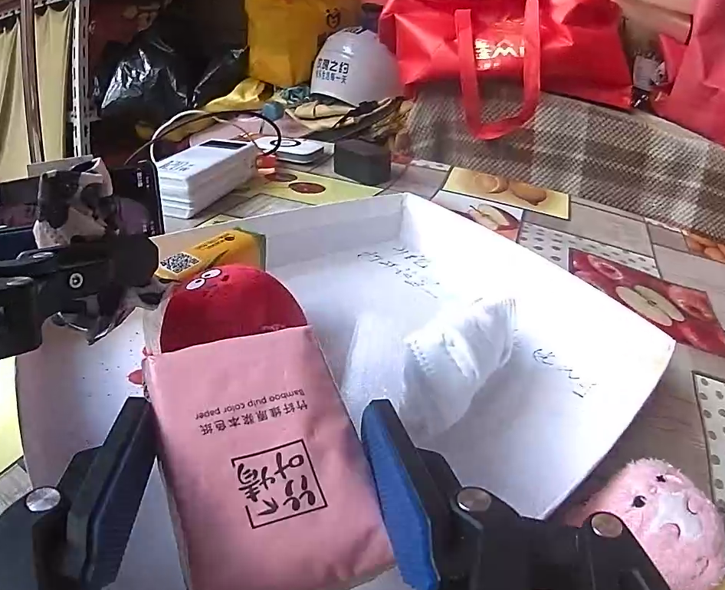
Order the spot at pixel [316, 115] and the spot at pixel [645, 179] by distance to the camera: which is closest? Reply in plain English.
Looks like the spot at pixel [645, 179].
Of the spot at pixel [203, 67] and the spot at pixel [513, 187], is the latter farther from the camera?
no
depth of the spot at pixel [227, 295]
Reply in plain English.
The camera is 0.185m from the spot at pixel [227, 295].
